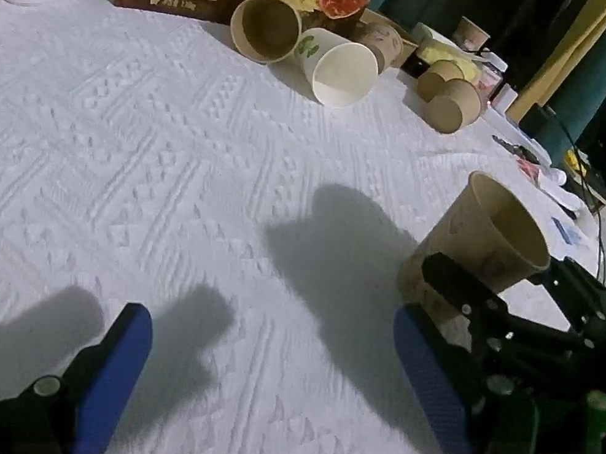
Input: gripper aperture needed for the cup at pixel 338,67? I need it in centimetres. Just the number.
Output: 8.5
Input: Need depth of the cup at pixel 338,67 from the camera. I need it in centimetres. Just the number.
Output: 35.1
